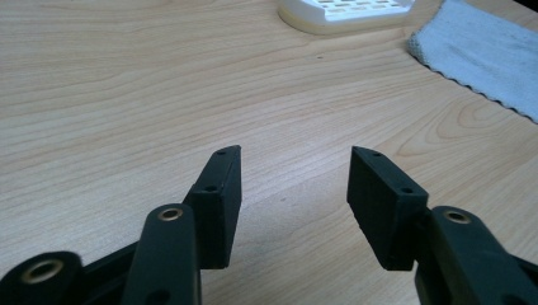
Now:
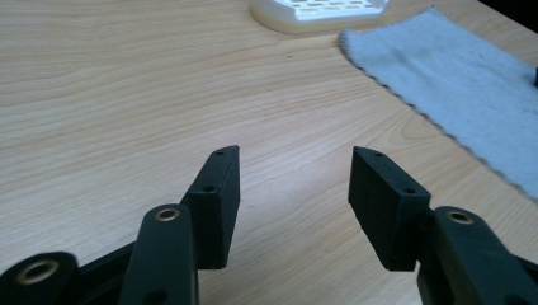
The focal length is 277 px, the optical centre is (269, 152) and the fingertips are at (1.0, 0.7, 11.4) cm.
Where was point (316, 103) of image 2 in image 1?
[350, 103]
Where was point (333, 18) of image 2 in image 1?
[361, 18]
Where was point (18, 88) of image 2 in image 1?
[70, 91]
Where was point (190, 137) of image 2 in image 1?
[232, 137]
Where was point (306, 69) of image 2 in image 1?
[337, 69]
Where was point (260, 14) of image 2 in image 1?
[290, 16]
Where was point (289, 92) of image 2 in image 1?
[323, 92]
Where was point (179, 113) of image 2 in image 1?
[219, 114]
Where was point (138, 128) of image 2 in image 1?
[182, 129]
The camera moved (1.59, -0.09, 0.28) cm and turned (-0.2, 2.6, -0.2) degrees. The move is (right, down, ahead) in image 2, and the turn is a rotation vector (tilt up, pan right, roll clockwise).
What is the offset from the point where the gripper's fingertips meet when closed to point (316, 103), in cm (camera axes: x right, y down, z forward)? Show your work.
Match in image 1: (350, 103)
Lens distortion: small
Without the rotation = (350, 103) rotated by (0.2, -2.6, 0.2) degrees = (337, 103)
Disparity in x = 337 - 316 = 21 px
Pixels from centre = 337 - 269 = 68 px
Depth = (focal length * move right - pixels from centre * move ahead) / disparity = (277 * 1.59 - 68 * 0.28) / 21 = (440.43 - 19.04) / 21 = 421.39 / 21 = 20.1 cm
Right of the camera = (x - centre x) * depth / focal length = (316 - 269) * 20.1 / 277 = 3.4 cm
Down from the camera = (y - centre y) * depth / focal length = (103 - 152) * 20.1 / 277 = -3.6 cm
Offset = (right, down, depth) - fingertips = (3.4, -3.6, 20.1) - (1.0, 0.7, 11.4) = (2.4, -4.3, 8.7) cm
Would the fingertips close on that exact spot? no
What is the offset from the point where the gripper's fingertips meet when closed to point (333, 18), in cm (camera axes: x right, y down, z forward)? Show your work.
Match in image 1: (361, 18)
Lens distortion: small
Without the rotation = (361, 18) rotated by (0.2, -2.6, 0.2) degrees = (348, 19)
Disparity in x = 348 - 333 = 15 px
Pixels from centre = 348 - 269 = 79 px
Depth = (focal length * move right - pixels from centre * move ahead) / disparity = (277 * 1.59 - 79 * 0.28) / 15 = (440.43 - 22.12) / 15 = 418.31 / 15 = 27.9 cm
Right of the camera: about 6.5 cm
Down from the camera: about -13.7 cm
Offset = (right, down, depth) - fingertips = (6.5, -13.7, 27.9) - (1.0, 0.7, 11.4) = (5.5, -14.4, 16.5) cm
Would the fingertips close on that exact spot? no
